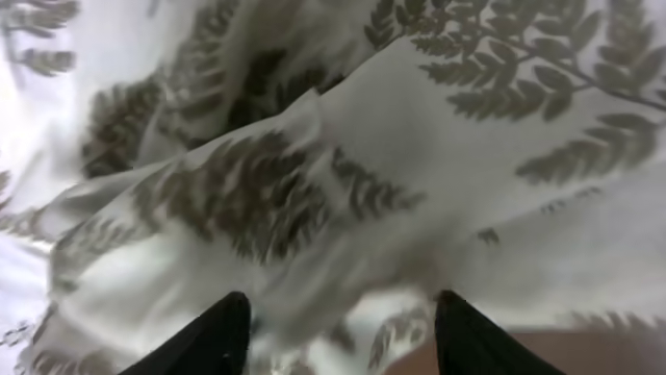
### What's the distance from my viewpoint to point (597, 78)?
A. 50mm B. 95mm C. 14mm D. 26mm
B

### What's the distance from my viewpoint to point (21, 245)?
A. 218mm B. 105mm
A

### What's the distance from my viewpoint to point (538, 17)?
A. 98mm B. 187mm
A

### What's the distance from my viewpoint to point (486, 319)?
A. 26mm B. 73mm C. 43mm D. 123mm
B

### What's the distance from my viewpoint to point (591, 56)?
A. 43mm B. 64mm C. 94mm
C

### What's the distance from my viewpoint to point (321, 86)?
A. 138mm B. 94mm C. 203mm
A

